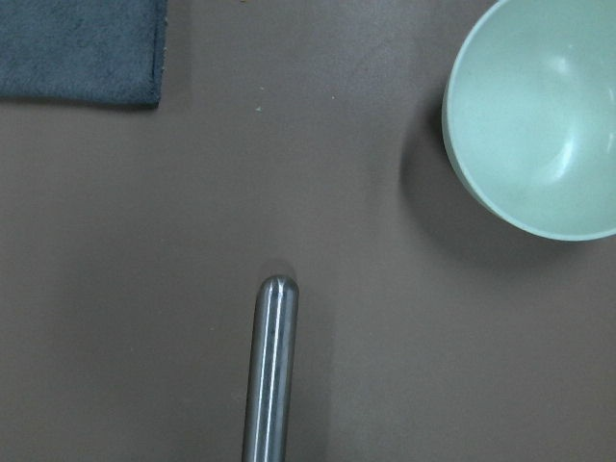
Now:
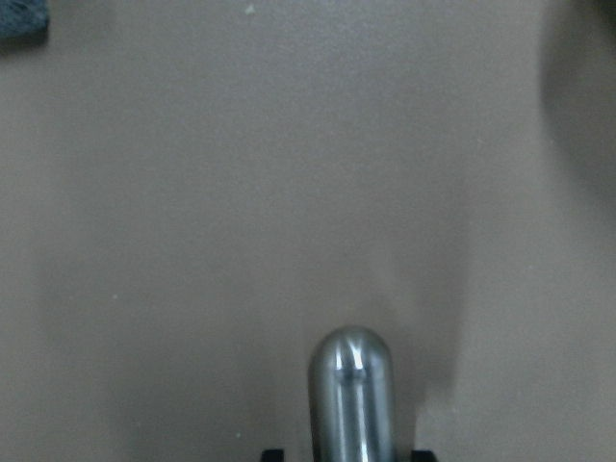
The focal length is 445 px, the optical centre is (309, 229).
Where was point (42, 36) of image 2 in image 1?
[155, 106]
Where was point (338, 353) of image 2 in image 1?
[271, 283]
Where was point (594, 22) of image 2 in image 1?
[431, 141]
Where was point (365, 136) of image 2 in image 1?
[306, 179]
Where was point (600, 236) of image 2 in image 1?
[424, 252]
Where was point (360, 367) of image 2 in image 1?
[281, 291]
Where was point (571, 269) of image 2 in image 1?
[406, 267]
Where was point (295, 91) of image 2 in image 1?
[274, 152]
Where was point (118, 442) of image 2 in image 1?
[147, 321]
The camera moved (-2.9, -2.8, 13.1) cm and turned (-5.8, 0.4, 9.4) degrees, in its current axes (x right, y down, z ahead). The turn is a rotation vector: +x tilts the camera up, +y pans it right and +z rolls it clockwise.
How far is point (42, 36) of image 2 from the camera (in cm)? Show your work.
Match in image 1: (155, 106)
Lens distortion: small
With the camera's turn undone = (155, 106) rotated by (5.8, -0.4, -9.4) degrees = (124, 84)
Parallax in x = 124 - 42 = 82 px
Pixels from centre = 124 - 309 = -185 px
Depth = (focal length * move right - pixels from centre * move ahead) / parallax = (445 * (-2.9) - (-185) * 13.1) / 82 = (-1290.5 - (-2423.5)) / 82 = 1133 / 82 = 13.8 cm
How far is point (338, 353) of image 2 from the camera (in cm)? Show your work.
Match in image 1: (271, 283)
Lens distortion: small
With the camera's turn undone = (271, 283) rotated by (5.8, -0.4, -9.4) degrees = (274, 244)
Parallax in y = 244 - 353 = -109 px
Pixels from centre = 244 - 229 = 15 px
Depth = (focal length * move down - pixels from centre * move ahead) / parallax = (445 * (-2.8) - 15 * 13.1) / (-109) = (-1246 - 196.5) / (-109) = -1442.5 / (-109) = 13.2 cm
